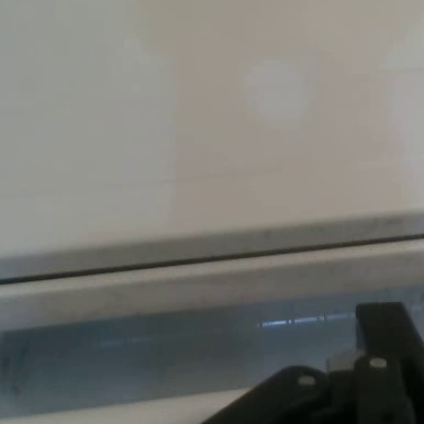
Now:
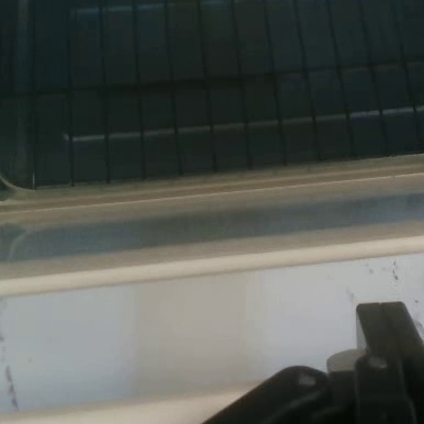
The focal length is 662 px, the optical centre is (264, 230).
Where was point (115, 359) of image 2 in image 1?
out of view
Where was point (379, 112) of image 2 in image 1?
hidden
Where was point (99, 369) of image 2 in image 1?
out of view
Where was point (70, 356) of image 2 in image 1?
out of view
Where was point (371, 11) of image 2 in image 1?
hidden
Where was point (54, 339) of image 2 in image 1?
out of view
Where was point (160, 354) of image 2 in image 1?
out of view
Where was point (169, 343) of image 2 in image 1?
out of view
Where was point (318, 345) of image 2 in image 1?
out of view
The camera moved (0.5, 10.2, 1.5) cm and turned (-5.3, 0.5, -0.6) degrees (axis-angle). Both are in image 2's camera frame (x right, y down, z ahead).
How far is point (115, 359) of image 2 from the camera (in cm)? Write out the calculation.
Same point in image 1: out of view, so can't triangulate
Estimated depth ≈ 44.2 cm
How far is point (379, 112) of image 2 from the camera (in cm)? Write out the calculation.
Same point in image 1: hidden, so can't triangulate
Estimated depth ≈ 49.0 cm
